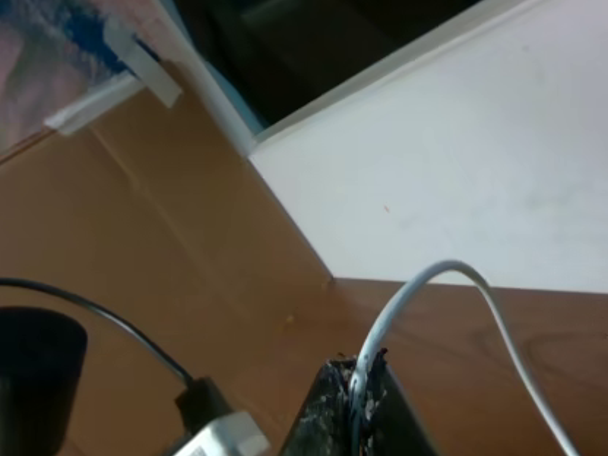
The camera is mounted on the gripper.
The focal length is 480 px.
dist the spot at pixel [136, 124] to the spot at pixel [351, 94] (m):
0.479
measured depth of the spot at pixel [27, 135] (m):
0.871
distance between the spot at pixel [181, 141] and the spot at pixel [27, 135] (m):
0.268
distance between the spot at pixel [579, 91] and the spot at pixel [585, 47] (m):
0.043
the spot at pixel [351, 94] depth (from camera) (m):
0.681
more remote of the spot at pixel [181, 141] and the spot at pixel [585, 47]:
spot at pixel [181, 141]
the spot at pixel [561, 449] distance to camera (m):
0.429
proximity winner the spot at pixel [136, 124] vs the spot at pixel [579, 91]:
spot at pixel [579, 91]
